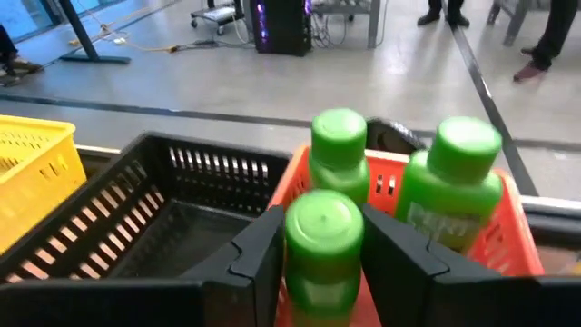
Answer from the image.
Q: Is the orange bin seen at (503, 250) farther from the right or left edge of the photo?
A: left
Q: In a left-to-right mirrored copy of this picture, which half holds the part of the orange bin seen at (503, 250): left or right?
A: left
